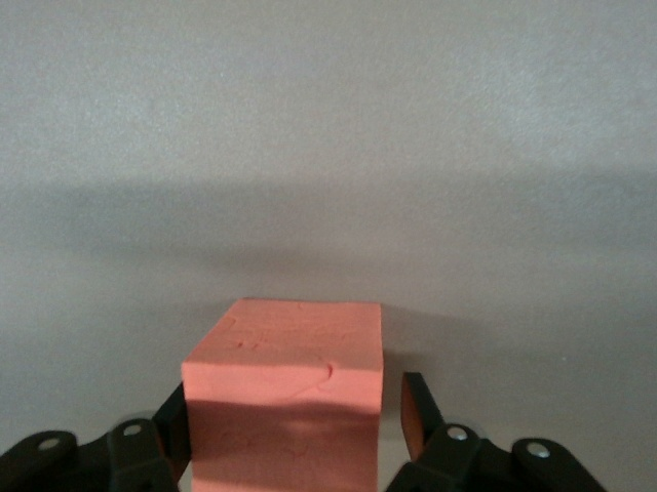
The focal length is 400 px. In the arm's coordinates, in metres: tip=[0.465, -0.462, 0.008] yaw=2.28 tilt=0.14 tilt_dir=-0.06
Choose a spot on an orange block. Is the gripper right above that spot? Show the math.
Orange block: at (287, 400)
Where the gripper would land: (306, 400)
Offset right in the picture ≈ 0.000 m
Offset up in the picture ≈ 0.022 m
Picture right, in the arm's axes = (cos(yaw), sin(yaw)) = (cos(2.28), sin(2.28)) = (-0.651, 0.759)
Picture up, in the arm's axes = (-sin(yaw), cos(yaw)) = (-0.759, -0.651)
Move = offset right × picture right + offset up × picture up = 0.000 × (-0.651, 0.759) + 0.022 × (-0.759, -0.651) = (-0.017, -0.014) m
Target = tip + move = (0.465, -0.462) + (-0.017, -0.014) = (0.448, -0.476) m
Length of the move = √((-0.017)² + (-0.014)²) = 0.022 m
Lined up (within 0.02 m)? 0.022 ≥ 0.02, so no
